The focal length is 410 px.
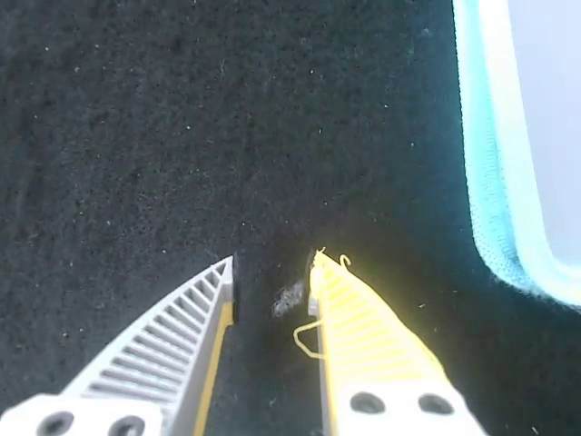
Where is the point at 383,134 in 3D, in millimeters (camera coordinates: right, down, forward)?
(41, -31, 164)

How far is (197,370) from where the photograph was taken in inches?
3.54

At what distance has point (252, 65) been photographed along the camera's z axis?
0.546 feet

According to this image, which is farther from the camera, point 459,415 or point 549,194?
point 549,194

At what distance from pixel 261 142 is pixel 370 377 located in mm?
103

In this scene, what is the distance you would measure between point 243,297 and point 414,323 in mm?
63

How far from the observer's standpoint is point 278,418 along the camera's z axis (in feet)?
0.477

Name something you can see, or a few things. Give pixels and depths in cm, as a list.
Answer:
- black table (137, 136): 16.1 cm

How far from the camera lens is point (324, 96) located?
6.53 inches

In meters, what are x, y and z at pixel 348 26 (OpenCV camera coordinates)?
(0.028, -0.076, 0.170)

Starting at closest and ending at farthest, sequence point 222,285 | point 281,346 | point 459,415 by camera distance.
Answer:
point 459,415
point 222,285
point 281,346

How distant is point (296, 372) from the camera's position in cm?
14.8

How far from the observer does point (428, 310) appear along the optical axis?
0.502ft

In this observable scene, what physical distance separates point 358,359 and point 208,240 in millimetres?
82

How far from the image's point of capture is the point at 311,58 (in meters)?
0.168

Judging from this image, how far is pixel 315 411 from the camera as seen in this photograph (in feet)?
0.478

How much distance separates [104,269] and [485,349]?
14.3 cm

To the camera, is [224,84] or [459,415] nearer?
[459,415]
